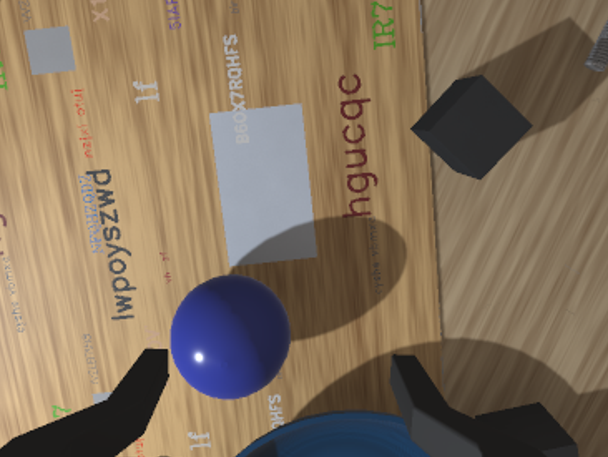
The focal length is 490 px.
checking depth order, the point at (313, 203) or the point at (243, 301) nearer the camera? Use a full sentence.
In this photo, of the point at (313, 203) and the point at (243, 301), the one closer to the camera is the point at (243, 301).
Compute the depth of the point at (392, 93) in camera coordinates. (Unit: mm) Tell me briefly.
The depth at the point at (392, 93) is 241mm.
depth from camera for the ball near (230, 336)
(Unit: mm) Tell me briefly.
Measured from the camera, the ball near (230, 336) is 208mm away.
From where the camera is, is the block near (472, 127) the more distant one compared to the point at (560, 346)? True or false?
False
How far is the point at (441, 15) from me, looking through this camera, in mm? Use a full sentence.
From where the picture was taken, the point at (441, 15) is about 235mm away.
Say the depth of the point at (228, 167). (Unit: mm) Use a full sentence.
From where the picture was taken, the point at (228, 167) is about 246mm away.
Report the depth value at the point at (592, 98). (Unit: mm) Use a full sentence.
Seen from the camera, the point at (592, 98) lies at a depth of 248mm.
